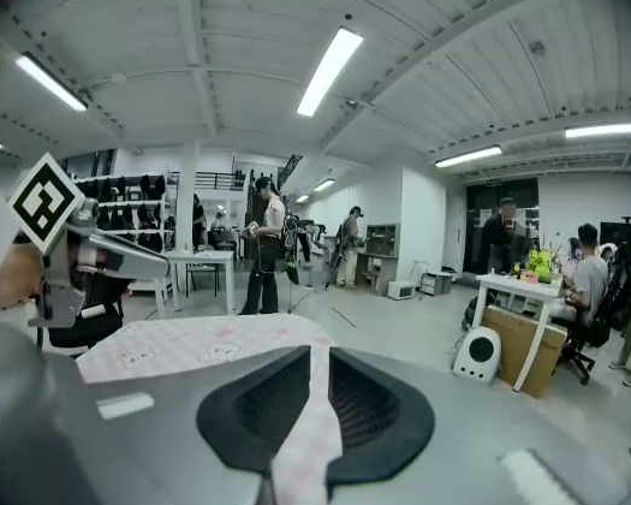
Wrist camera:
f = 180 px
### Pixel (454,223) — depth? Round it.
13 ft, roughly.

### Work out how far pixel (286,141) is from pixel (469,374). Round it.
It's about 13 ft.

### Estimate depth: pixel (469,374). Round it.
Estimated at 3 ft.

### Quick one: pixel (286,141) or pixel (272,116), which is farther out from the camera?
Pixel (286,141) is farther.

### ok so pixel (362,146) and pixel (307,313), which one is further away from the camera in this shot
It would be pixel (362,146).

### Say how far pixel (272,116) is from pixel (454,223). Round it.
Straight line: 15 ft.

